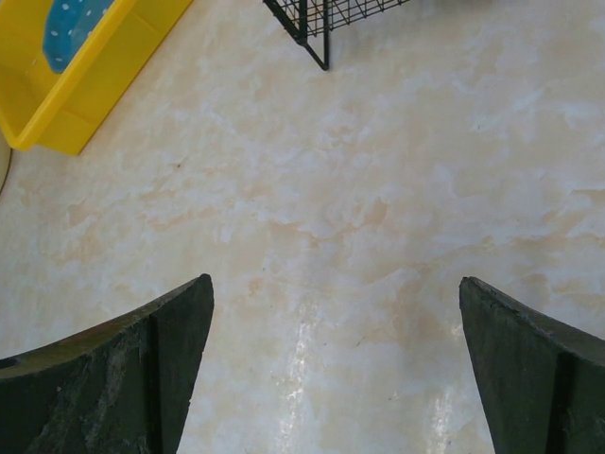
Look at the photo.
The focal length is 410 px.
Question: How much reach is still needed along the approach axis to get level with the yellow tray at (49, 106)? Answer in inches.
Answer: Approx. 10.8 inches.

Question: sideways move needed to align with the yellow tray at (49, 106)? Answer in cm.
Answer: Roughly 29.1 centimetres left for the yellow tray at (49, 106).

